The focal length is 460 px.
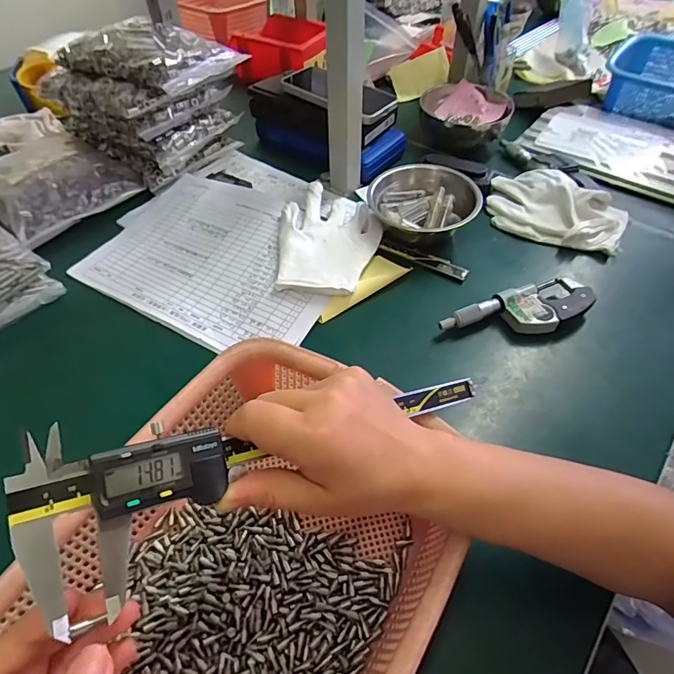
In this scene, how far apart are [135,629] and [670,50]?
3.469 ft

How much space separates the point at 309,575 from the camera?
317 millimetres

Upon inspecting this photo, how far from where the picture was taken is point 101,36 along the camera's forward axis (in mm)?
622

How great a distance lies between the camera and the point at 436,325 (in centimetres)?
47.4

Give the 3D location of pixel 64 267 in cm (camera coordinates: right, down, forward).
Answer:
(-32.4, -8.2, 54.4)

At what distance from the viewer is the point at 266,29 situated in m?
0.882

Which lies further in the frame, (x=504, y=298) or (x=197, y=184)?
(x=197, y=184)

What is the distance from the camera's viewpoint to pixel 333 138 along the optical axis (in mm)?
575

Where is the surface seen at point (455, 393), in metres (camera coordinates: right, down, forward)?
(0.086, 0.041, 0.332)

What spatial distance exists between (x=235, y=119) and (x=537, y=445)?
0.600 m

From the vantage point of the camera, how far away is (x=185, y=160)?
64.6cm

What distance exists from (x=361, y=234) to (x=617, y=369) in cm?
31.3

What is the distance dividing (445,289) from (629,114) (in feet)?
1.782

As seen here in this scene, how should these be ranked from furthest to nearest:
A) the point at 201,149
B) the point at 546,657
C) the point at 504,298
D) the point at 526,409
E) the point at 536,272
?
the point at 201,149 → the point at 536,272 → the point at 504,298 → the point at 526,409 → the point at 546,657

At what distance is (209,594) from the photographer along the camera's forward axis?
30.7 centimetres

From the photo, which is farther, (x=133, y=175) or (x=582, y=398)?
(x=133, y=175)

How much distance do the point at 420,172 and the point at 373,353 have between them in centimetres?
24.0

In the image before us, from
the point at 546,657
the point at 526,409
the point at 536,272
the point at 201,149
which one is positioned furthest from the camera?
the point at 201,149

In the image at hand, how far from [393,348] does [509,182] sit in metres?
0.301

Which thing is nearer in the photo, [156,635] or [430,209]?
[156,635]

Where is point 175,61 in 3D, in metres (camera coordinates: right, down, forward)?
(-0.200, -0.342, 0.569)

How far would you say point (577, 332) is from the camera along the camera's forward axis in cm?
47.3

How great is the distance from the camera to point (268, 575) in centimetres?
31.6
